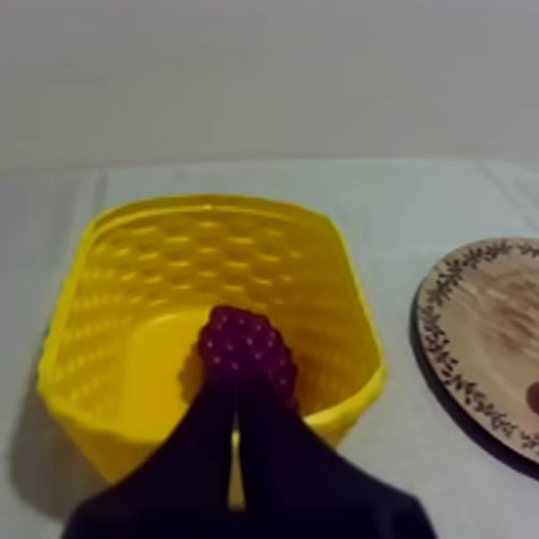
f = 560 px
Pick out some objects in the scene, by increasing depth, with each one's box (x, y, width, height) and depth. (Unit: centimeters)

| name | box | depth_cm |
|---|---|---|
| purple toy grapes | [198, 305, 99, 104] | 40.6 |
| yellow plastic basket | [37, 195, 347, 287] | 43.1 |

